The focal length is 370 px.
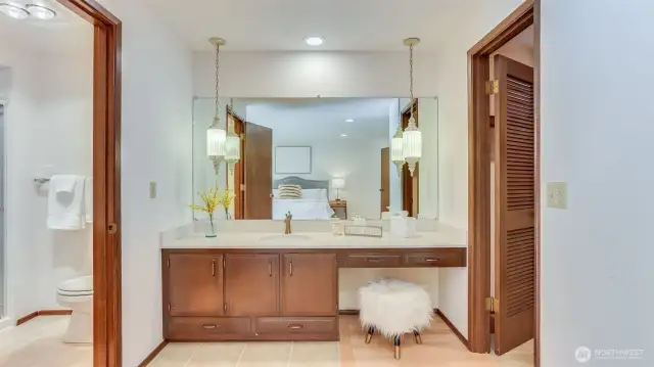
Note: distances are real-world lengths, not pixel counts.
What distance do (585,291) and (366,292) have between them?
143cm

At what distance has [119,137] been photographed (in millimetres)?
2021

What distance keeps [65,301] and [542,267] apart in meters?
2.97

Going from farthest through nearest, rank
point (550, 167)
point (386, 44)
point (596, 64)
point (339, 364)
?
point (386, 44) → point (339, 364) → point (550, 167) → point (596, 64)

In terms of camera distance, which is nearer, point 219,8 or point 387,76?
point 219,8

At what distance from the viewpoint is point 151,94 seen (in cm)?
242

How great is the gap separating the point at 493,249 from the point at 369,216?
1.06m

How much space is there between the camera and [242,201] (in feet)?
10.7

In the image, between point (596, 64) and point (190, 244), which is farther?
point (190, 244)

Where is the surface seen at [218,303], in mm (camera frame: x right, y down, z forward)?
(-779, 856, 2621)

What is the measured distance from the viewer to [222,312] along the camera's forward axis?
103 inches

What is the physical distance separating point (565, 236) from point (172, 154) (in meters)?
2.53

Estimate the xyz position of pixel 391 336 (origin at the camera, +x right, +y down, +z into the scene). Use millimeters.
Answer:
(446, 1054, 2518)

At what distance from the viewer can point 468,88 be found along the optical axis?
252 cm

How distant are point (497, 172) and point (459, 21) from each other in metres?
1.09

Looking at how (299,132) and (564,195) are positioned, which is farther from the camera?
(299,132)

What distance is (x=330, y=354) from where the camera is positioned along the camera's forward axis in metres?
2.50

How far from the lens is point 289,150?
326cm

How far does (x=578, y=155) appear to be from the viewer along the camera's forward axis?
4.70ft

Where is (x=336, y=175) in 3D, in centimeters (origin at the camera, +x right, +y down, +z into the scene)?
(9, -7, 328)

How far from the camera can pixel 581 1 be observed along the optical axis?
4.60 feet

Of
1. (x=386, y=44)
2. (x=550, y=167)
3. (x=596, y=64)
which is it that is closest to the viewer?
(x=596, y=64)

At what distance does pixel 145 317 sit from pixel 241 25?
6.84 feet
